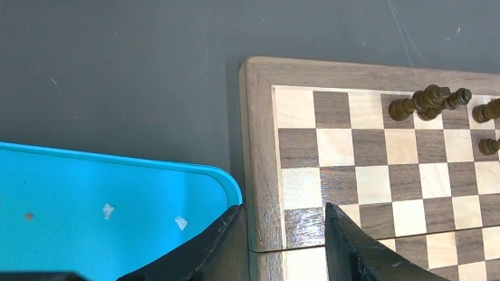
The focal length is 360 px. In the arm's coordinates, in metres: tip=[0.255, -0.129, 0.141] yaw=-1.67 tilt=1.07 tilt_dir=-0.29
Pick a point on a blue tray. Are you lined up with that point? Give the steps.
Blue tray: pixel (99, 217)
Spot straight below the gripper: (230, 220)
Error right in the image ≈ -0.090 m
Error up in the image ≈ 0.001 m
Image right, in the arm's axes = (cos(yaw), sin(yaw)) = (cos(-1.67), sin(-1.67)) = (-0.099, -0.995)
Image up, in the arm's axes = (-sin(yaw), cos(yaw)) = (0.995, -0.099)
Move = error right × image right + error up × image up = -0.090 × (-0.099, -0.995) + 0.001 × (0.995, -0.099) = (0.010, 0.089) m
New position = tip + move = (0.255, -0.129) + (0.010, 0.089) = (0.265, -0.040) m
Distance to move = √(0.010² + 0.089²) = 0.090 m
Lined up (within 0.02 m)? 0.090 ≥ 0.02, so no
